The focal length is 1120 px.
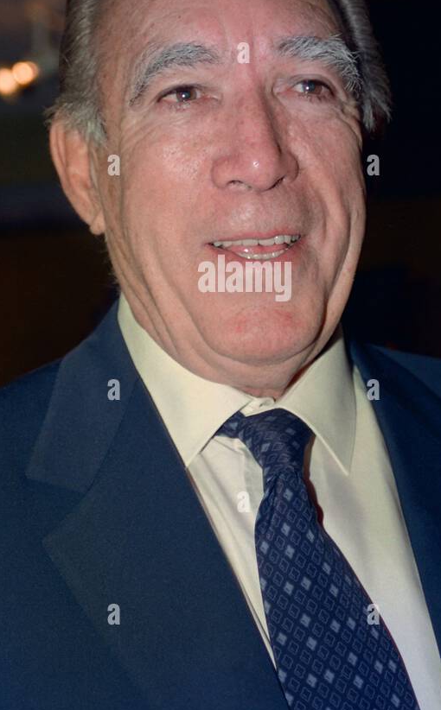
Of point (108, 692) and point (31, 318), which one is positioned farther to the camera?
point (31, 318)

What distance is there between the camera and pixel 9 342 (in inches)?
103

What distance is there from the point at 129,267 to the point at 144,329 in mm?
82

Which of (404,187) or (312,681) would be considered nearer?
(312,681)

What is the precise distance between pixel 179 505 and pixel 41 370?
298 millimetres

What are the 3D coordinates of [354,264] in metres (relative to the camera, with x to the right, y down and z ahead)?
(0.17, -0.12, 1.42)

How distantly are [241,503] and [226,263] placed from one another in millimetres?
293

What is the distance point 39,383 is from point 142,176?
0.29 m

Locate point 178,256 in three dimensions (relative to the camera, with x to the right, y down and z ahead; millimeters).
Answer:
(-51, -121, 1372)

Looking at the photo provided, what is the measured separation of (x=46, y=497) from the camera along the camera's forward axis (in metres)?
1.32

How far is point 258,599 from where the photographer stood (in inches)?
51.7

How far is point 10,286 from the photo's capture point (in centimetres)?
293

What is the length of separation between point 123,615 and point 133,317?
1.24 feet

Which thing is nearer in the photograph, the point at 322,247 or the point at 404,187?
the point at 322,247

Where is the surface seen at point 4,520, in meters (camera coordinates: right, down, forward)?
(-0.25, 0.19, 1.30)

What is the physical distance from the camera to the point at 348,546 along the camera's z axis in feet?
4.53

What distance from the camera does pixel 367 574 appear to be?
54.0 inches

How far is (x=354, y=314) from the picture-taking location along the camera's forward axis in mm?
2471

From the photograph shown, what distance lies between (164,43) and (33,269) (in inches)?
57.8

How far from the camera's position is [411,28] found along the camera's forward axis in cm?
257

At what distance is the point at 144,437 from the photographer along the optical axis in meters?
1.34
